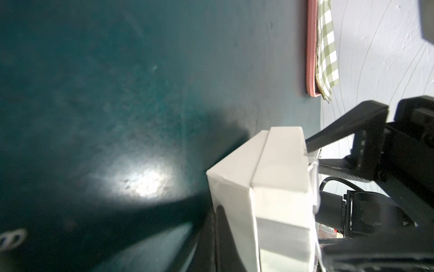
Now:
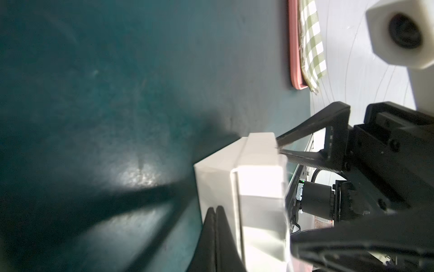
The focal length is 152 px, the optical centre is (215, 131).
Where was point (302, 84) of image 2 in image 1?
[316, 92]
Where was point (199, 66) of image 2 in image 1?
[234, 67]
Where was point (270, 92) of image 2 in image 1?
[288, 98]
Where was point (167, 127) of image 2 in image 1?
[206, 125]
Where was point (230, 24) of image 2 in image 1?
[260, 29]
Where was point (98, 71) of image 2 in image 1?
[157, 66]
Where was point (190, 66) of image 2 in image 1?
[227, 67]
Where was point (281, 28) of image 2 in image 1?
[300, 35]
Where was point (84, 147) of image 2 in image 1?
[141, 139]
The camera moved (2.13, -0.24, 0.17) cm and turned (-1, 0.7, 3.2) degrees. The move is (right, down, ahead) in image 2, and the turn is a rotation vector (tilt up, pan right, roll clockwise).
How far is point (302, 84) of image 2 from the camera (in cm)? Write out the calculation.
Same point in image 1: (316, 92)
Lens distortion: small
Corrected for the turn = (316, 92) rotated by (1, -0.7, -3.2) degrees = (311, 84)
Shift in x = 311 - 302 = 9 px, too small to triangulate
Estimated depth: about 36.1 cm
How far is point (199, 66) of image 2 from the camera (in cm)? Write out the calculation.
Same point in image 1: (234, 67)
Lens distortion: small, but non-square pixels can throw off triangulation
Estimated depth: about 10.9 cm
